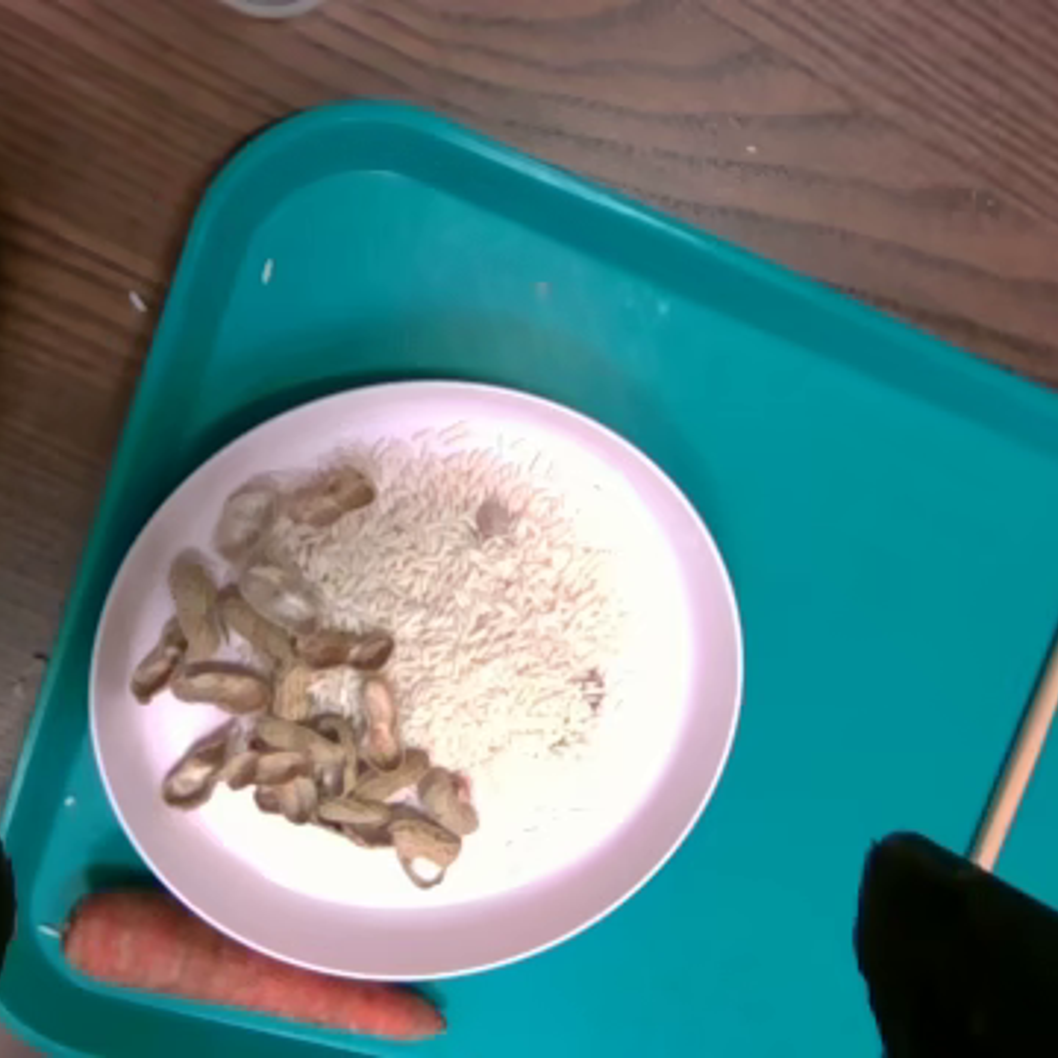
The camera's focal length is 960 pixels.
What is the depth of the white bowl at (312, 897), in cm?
27.3
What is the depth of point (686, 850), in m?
0.322
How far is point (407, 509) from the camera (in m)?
0.267
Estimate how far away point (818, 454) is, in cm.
28.8
